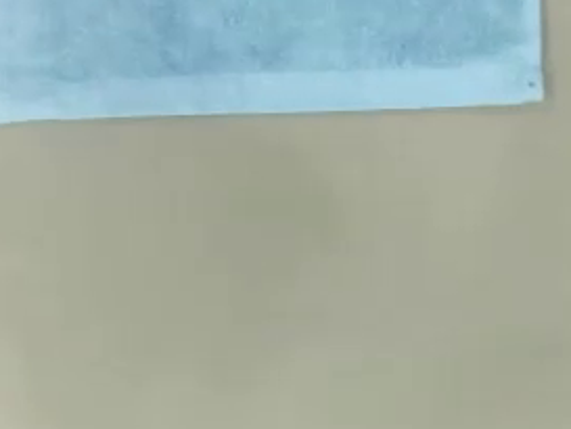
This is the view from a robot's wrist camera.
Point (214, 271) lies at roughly 39.1 cm from the camera.
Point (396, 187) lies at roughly 36.4 cm from the camera.
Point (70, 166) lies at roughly 39.1 cm from the camera.
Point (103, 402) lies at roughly 42.6 cm from the camera.
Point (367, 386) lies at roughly 39.2 cm from the camera.
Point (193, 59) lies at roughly 36.5 cm from the camera.
